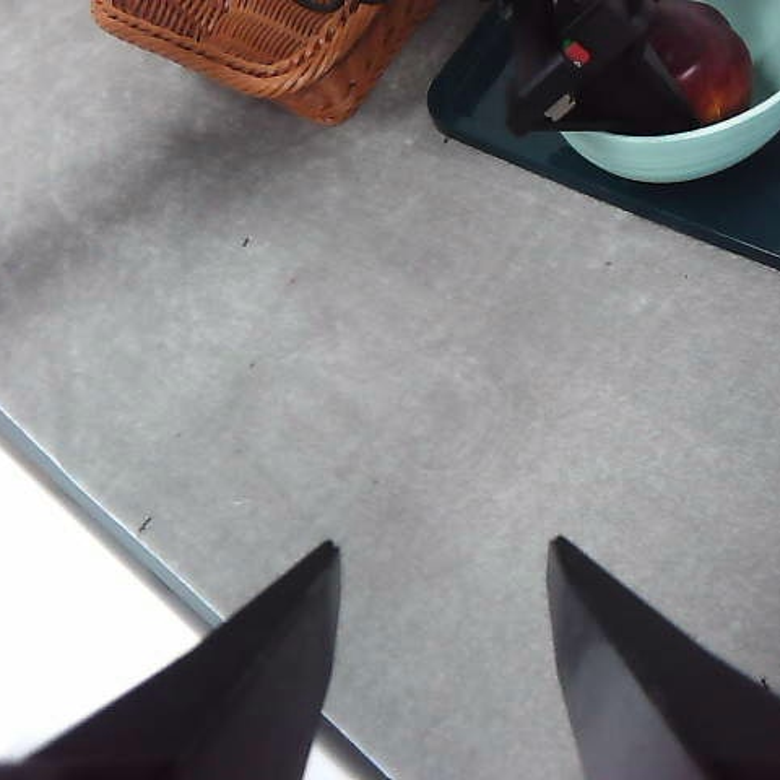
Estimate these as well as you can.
Question: Is it a move to the right to line the TCP up with the basket located at column 317, row 64?
Answer: No.

Question: For alignment with the basket located at column 317, row 64, how much vertical motion in the tool frame does the gripper need? Tell me briefly.
Answer: 8.9 centimeters up.

Question: how far in front of the tool tip is the basket located at column 317, row 64, along the approach
Tell me briefly.
Answer: Approx. 28.0 centimeters.

